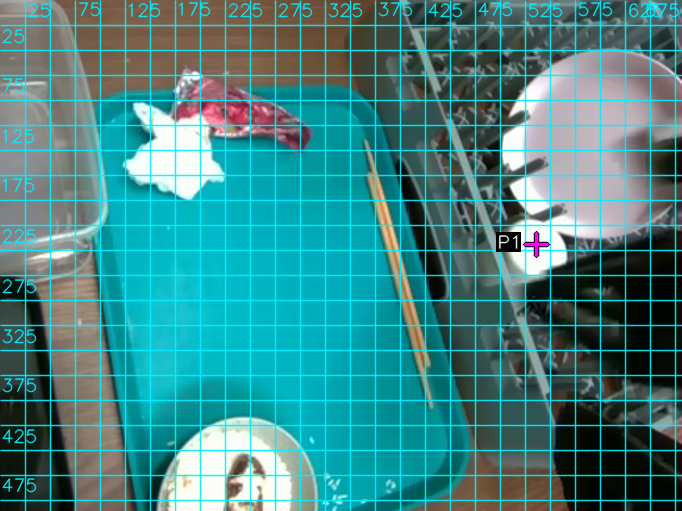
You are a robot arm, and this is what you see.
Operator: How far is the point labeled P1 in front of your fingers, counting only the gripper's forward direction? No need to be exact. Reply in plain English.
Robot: Counting only the direction the gripper points, the point labeled P1 is ahead of the jaw tips by 35cm.
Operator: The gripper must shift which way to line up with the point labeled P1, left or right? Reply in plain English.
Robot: To line up with the point labeled P1, the gripper must shift right.
